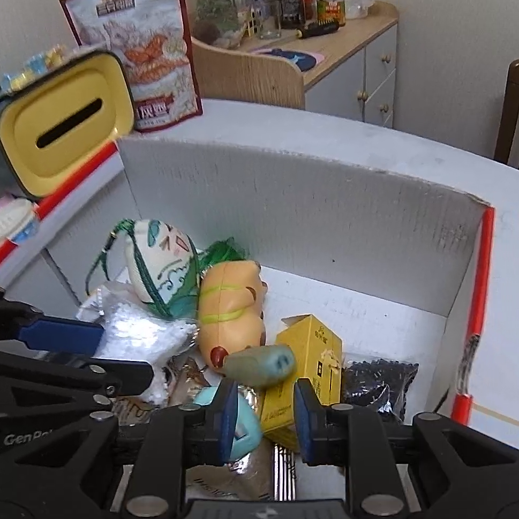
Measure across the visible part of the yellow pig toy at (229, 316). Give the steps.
Actual span ≈ 4.1 cm
Opposite edges: (198, 316), (262, 316)
Span in pixels = 262 − 198 = 64 px
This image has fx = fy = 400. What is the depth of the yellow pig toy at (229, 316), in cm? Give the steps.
Depth = focal length × actual span / span in pixels = 400 × 4.1 / 64 = 25.6 cm
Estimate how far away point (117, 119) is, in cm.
45.1
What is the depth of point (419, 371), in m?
0.251
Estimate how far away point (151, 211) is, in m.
0.334
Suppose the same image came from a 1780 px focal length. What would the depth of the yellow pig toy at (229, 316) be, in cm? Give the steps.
Depth = focal length × actual span / span in pixels = 1780 × 4.1 / 64 = 114.0 cm
